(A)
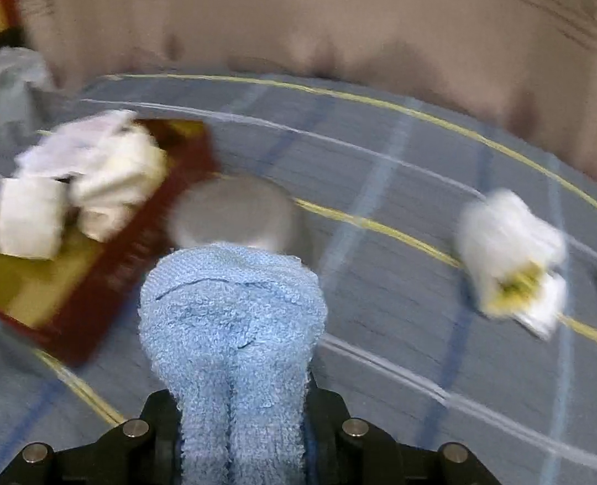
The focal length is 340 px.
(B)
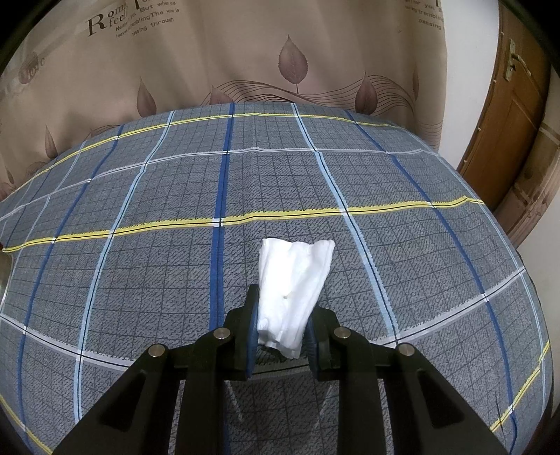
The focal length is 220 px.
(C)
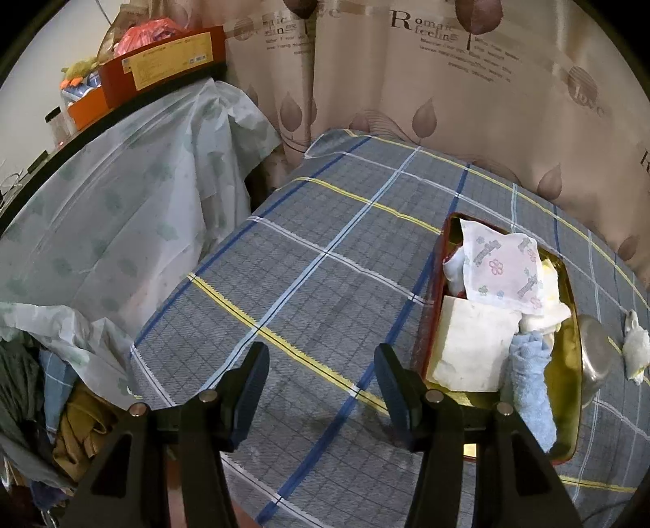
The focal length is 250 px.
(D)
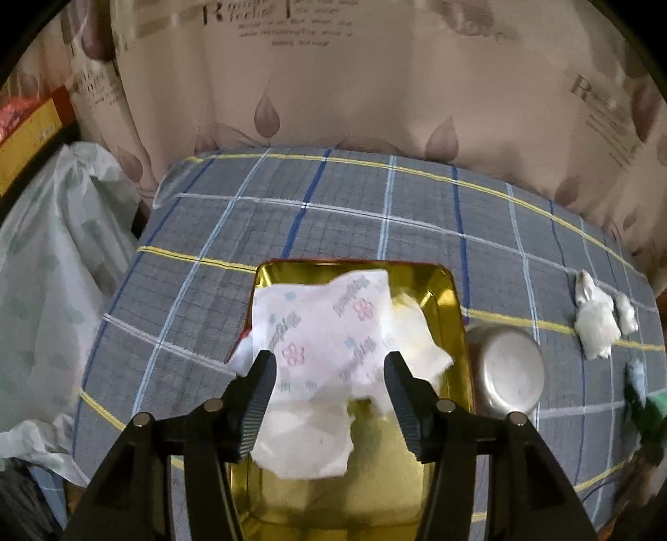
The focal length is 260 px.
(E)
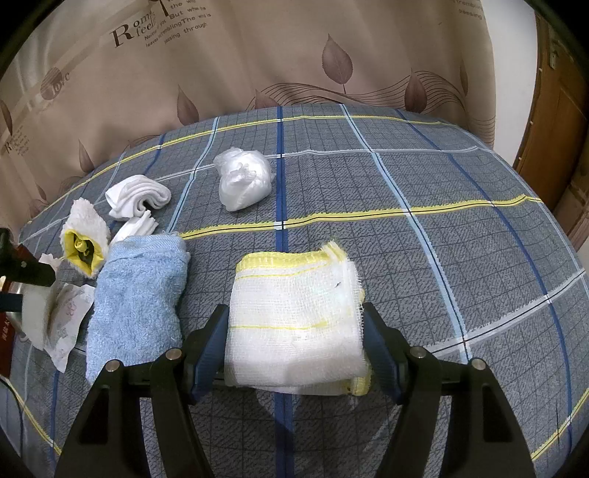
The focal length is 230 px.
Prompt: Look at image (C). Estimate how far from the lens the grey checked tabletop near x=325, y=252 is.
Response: 27.1 cm

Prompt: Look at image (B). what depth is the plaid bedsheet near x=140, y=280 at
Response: 12.6 cm

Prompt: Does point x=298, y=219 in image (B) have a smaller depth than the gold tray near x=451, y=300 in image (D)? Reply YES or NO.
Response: YES

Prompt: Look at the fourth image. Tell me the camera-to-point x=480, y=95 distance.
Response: 23.4 cm

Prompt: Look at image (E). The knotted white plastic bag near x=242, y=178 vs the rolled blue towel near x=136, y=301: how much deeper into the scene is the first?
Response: 5.5 cm

